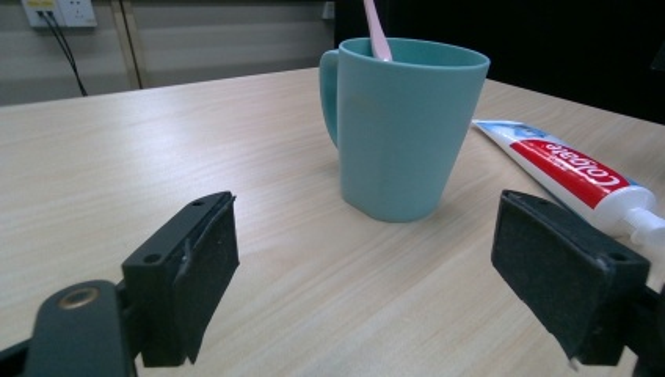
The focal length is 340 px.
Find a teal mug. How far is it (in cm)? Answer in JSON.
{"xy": [400, 124], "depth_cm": 18.1}
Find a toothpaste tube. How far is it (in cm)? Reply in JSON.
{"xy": [581, 178], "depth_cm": 23.4}
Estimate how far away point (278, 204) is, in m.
0.23
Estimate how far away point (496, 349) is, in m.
0.15
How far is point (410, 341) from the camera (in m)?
0.15
